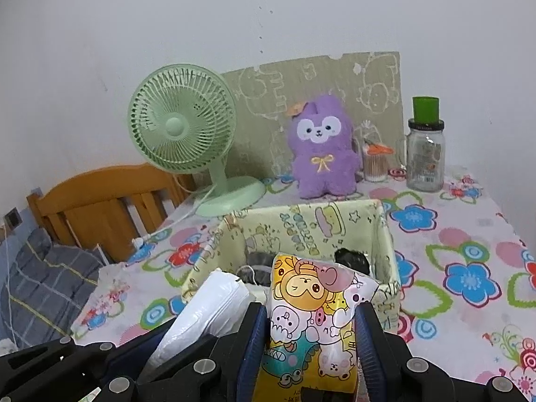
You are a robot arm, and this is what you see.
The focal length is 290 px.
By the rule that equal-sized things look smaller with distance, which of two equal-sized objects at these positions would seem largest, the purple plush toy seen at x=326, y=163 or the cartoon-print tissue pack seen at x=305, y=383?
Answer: the cartoon-print tissue pack
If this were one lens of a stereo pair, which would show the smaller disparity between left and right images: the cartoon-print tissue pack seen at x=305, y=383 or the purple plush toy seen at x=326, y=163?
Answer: the purple plush toy
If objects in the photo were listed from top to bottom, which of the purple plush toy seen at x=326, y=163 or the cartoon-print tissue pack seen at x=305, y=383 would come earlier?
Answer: the purple plush toy
